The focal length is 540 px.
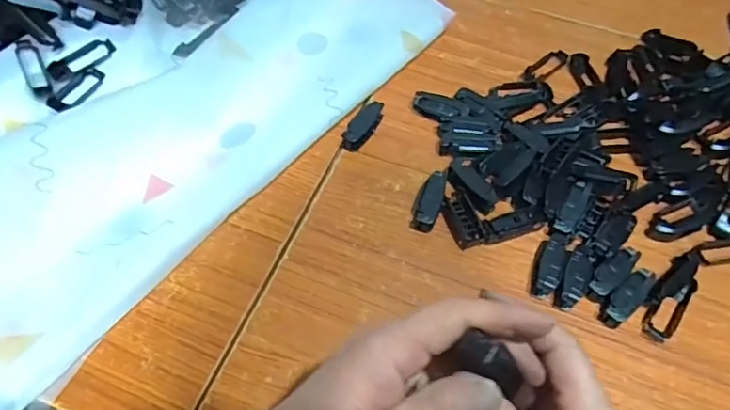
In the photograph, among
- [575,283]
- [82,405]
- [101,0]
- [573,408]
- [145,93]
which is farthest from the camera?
[101,0]

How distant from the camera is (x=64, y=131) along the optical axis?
403 millimetres

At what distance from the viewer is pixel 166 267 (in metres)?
0.383

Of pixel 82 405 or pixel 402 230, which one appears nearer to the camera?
pixel 82 405

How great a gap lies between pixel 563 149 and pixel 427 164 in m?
0.106

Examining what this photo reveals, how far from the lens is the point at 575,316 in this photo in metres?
0.375

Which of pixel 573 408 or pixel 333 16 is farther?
pixel 333 16

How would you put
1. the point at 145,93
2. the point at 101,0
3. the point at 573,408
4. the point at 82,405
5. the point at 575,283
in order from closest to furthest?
1. the point at 573,408
2. the point at 82,405
3. the point at 575,283
4. the point at 145,93
5. the point at 101,0

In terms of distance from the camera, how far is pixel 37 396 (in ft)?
1.101

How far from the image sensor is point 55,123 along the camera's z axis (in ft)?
1.318

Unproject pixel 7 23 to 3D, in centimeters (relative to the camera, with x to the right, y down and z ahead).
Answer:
(-29.5, -14.9, 44.2)

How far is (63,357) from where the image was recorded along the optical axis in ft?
1.133

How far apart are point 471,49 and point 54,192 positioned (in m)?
0.382

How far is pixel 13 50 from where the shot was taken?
1.448ft

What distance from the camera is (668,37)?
0.519 meters

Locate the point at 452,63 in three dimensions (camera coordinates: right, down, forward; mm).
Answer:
(83, -134, 507)

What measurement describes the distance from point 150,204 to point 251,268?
9.4 centimetres

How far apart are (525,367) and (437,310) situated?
0.183 feet

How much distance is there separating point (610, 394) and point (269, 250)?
25.2cm

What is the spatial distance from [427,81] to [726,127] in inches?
10.34

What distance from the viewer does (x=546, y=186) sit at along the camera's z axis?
0.411 meters

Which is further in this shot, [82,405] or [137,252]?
[137,252]

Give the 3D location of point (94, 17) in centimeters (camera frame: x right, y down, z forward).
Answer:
(-24.0, -16.6, 47.6)
